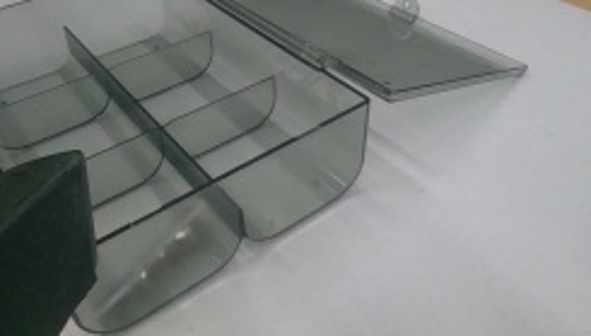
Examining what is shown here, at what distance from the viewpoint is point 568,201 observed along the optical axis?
0.728ft

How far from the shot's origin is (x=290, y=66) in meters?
0.24

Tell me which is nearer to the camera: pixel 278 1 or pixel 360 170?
pixel 360 170

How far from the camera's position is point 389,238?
20.9cm

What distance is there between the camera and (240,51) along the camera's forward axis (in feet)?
0.88

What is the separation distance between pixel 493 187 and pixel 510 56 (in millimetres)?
117

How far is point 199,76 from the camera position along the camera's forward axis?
0.963 feet

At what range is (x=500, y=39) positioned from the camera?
12.77 inches

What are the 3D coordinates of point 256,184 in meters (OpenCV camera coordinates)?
(-0.013, 0.006, 0.182)

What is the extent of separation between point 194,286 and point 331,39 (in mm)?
186

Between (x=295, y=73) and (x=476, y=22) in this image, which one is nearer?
(x=295, y=73)

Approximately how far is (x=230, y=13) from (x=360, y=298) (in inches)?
6.19

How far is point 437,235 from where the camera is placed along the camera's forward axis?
0.21m

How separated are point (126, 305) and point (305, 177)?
76mm

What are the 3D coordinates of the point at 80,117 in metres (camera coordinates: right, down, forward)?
(-0.107, -0.026, 0.260)

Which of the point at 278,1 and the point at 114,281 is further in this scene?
the point at 278,1

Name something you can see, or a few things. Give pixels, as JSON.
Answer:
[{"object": "box", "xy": [143, 107]}]

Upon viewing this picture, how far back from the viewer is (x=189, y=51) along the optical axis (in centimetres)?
28.1
